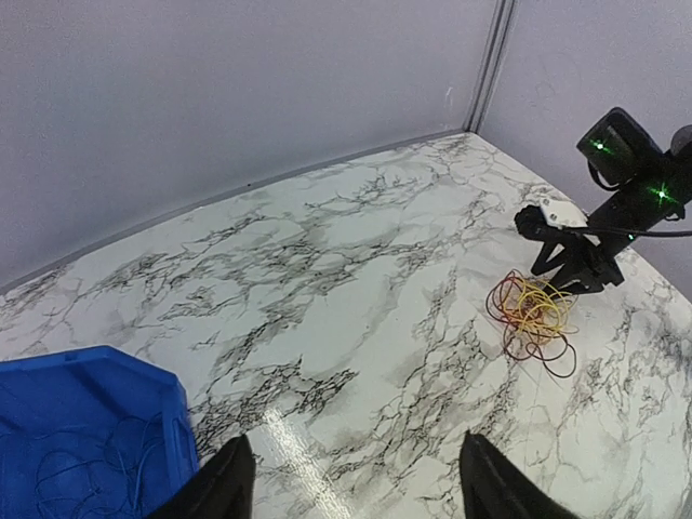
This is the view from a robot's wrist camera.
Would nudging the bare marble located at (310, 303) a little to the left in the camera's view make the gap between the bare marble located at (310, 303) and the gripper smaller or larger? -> larger
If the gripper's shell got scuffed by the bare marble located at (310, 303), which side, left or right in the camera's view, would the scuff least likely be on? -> right
